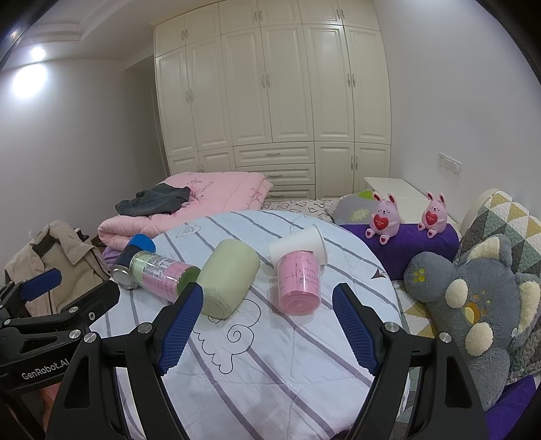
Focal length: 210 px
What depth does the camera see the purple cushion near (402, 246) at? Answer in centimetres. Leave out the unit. 62.5
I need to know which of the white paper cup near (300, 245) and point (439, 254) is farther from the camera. point (439, 254)
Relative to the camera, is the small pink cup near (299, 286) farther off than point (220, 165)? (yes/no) no
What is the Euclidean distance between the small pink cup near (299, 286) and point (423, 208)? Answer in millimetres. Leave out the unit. 1237
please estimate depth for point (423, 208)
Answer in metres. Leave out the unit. 1.035
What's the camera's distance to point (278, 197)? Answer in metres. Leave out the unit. 2.164
